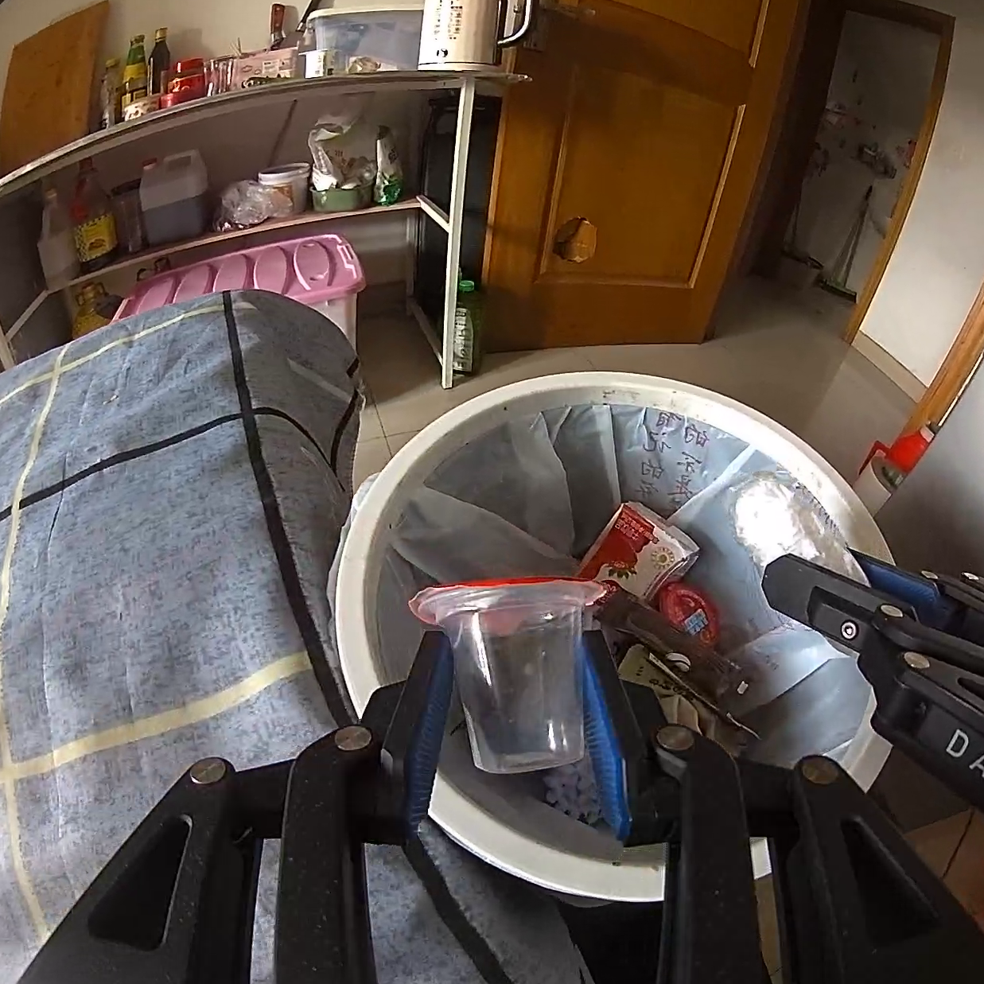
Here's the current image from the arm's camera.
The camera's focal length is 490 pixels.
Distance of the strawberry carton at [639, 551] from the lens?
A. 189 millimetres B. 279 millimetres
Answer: B.
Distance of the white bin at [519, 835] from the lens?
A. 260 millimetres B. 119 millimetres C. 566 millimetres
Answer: B.
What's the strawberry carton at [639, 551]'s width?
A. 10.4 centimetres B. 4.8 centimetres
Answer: B.
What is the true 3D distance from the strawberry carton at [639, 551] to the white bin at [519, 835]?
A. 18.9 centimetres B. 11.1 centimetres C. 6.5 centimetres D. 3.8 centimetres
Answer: A.
